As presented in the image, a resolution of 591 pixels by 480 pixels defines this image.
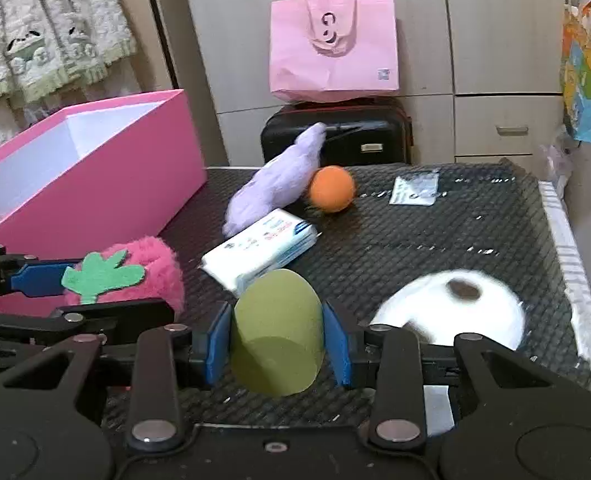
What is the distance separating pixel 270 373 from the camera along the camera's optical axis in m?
0.131

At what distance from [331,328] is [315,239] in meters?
0.213

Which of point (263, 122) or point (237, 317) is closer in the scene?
point (237, 317)

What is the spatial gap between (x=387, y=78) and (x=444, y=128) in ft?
0.975

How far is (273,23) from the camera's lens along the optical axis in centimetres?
93.8

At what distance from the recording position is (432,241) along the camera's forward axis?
12.18 inches

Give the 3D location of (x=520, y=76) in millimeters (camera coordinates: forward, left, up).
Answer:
(945, -621, 436)

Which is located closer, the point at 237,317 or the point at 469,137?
the point at 237,317

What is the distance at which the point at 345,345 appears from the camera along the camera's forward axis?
11.0 cm

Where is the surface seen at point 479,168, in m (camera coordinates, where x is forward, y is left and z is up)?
(0.369, -0.178, 0.067)

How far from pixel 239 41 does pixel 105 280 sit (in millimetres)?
1048

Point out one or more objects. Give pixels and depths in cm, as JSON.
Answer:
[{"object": "hanging jacket", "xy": [32, 1], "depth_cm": 82.4}]

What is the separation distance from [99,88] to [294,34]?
2.286ft

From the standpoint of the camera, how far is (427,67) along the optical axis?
0.997 metres

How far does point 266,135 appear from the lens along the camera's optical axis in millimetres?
981

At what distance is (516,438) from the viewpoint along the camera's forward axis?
0.051 m

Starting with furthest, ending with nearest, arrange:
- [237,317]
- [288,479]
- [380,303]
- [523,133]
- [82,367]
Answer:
1. [523,133]
2. [380,303]
3. [237,317]
4. [82,367]
5. [288,479]

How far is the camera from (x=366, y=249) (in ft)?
1.043
